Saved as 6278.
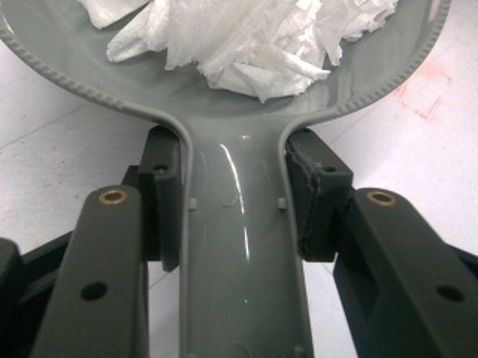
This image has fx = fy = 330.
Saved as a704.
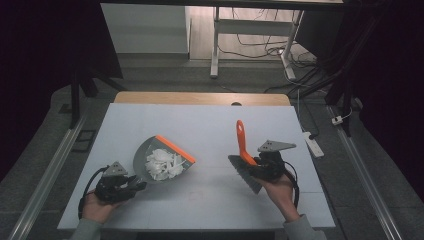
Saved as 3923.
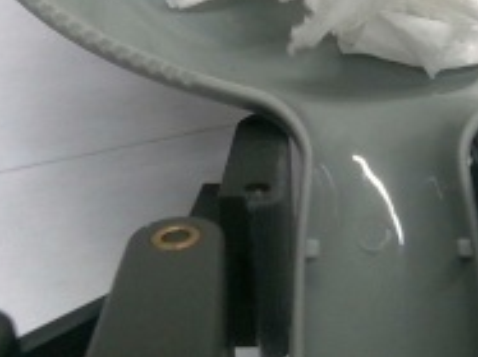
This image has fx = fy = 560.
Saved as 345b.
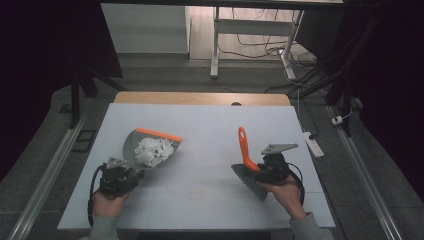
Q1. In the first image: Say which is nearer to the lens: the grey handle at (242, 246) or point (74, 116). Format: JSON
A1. {"answer": "grey handle at (242, 246)"}

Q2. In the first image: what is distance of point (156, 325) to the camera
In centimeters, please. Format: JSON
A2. {"answer_cm": 13}

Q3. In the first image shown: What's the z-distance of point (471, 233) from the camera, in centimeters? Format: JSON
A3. {"answer_cm": 18}

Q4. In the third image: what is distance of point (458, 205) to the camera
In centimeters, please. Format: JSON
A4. {"answer_cm": 8}

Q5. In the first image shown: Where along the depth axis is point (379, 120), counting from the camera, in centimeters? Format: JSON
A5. {"answer_cm": 20}

